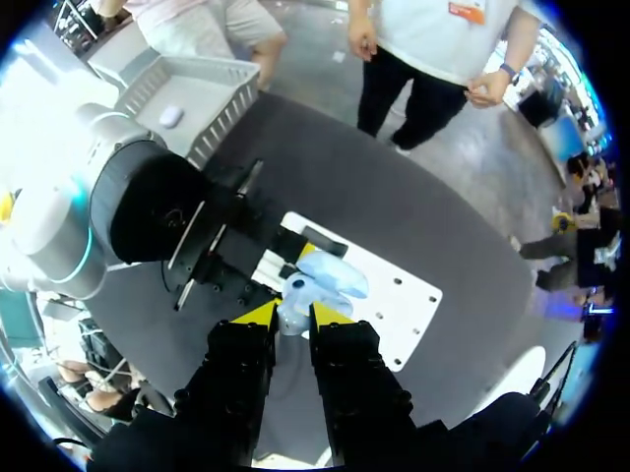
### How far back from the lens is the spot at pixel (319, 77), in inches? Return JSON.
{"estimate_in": 46.7}

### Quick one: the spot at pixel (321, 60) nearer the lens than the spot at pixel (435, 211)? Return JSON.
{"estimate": false}

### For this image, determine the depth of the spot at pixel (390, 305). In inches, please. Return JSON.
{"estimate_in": 11.2}

